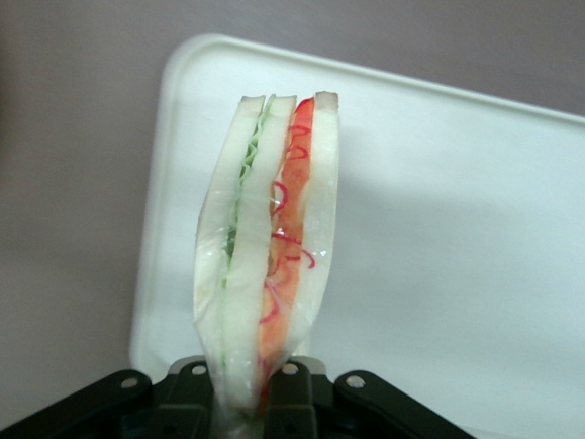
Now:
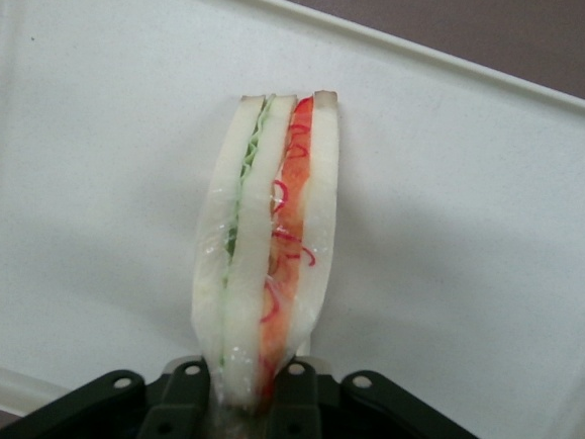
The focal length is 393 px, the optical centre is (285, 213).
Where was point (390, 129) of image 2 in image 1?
[482, 158]
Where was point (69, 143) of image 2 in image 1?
hidden
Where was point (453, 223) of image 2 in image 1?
[532, 222]
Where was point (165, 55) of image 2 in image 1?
hidden
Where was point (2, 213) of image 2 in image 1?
[178, 249]
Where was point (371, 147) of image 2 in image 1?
[468, 172]
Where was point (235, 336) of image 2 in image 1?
moved
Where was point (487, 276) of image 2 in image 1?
[560, 259]
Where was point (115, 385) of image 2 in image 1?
on the gripper
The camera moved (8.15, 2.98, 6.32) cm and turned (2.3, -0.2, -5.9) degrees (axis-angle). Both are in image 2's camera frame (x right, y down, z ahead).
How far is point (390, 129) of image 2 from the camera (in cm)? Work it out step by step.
Match in image 1: (482, 158)
Lens distortion: small
With the camera's turn undone = (482, 158) rotated by (-2.3, 0.2, 5.9) degrees = (487, 194)
Shift in x = 487 − 390 = 97 px
Pixels from centre = 487 − 285 = 202 px
Depth = (focal length × move right − pixels from centre × move ahead) / shift = (393 × 8.15 − 202 × 6.32) / 97 = (3202.95 − 1276.64) / 97 = 1926.31 / 97 = 19.9 cm
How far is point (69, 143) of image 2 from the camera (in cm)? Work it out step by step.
Match in image 1: hidden, so can't triangulate
Depth by eye ≈ 21.0 cm
